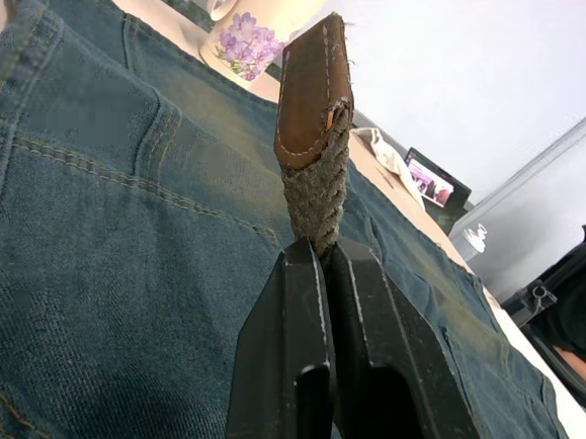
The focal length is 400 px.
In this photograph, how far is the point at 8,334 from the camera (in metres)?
0.109

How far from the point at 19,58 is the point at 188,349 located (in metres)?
0.162

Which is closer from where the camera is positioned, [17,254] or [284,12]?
[17,254]

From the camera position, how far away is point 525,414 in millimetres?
347

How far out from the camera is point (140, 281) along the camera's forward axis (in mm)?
154

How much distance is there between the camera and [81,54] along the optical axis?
0.231m

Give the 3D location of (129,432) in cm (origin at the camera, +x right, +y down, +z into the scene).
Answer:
(-4.8, 6.2, 11.3)

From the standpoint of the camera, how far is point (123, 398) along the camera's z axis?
0.389 feet

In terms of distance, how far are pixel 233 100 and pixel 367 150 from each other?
1.250ft

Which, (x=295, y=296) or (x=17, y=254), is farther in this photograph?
(x=17, y=254)

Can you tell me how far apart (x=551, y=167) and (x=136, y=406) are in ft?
4.722

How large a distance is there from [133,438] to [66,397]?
2.2 centimetres

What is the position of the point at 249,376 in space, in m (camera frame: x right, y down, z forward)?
(-0.007, 0.024, 0.061)

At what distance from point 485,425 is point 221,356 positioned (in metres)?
0.220

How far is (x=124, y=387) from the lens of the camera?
12.1 cm

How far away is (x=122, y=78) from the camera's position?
0.246m

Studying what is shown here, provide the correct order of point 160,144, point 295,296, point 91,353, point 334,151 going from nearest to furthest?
point 295,296 < point 334,151 < point 91,353 < point 160,144

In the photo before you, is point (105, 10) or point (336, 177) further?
point (105, 10)

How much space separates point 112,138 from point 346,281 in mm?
169

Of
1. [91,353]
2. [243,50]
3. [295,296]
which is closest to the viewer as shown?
[295,296]

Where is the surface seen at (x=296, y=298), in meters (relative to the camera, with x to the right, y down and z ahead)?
(0.001, 0.014, 0.068)

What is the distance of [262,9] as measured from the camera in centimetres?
34.8

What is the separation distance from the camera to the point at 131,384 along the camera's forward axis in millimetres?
123
